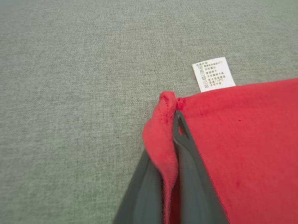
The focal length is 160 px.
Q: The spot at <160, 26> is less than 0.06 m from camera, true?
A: no
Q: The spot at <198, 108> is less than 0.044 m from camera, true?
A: no
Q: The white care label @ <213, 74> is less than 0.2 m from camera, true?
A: yes
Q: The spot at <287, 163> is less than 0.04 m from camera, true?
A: no
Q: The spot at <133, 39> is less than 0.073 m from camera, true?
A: no
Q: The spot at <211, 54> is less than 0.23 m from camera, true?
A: yes
